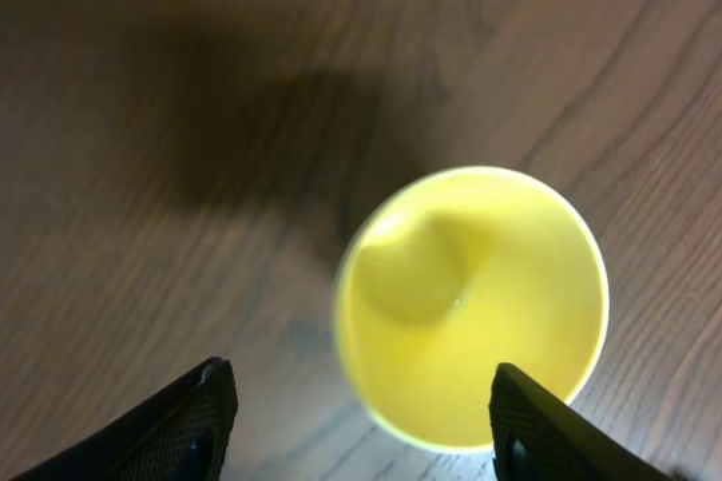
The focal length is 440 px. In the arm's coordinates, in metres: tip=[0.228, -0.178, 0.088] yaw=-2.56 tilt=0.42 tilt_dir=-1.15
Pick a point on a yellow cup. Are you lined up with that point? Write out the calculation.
Yellow cup: pixel (472, 289)
Where the gripper would land: (351, 369)
Offset right in the picture: about 0.057 m
Offset up in the picture: about 0.012 m
Picture right, in the arm's axes = (cos(yaw), sin(yaw)) = (cos(-2.56), sin(-2.56)) = (-0.836, -0.549)
Picture up, in the arm's axes = (-sin(yaw), cos(yaw)) = (0.549, -0.836)
Move = offset right * picture right + offset up * picture up = 0.057 * (-0.836, -0.549) + 0.012 * (0.549, -0.836) = (-0.041, -0.041) m
Goal = tip + move = (0.228, -0.178) + (-0.041, -0.041) = (0.187, -0.219) m
Distance to move = sqrt((-0.041)^2 + (-0.041)^2) = 0.058 m
Lined up (within 0.02 m)? 0.058 >= 0.02, so no
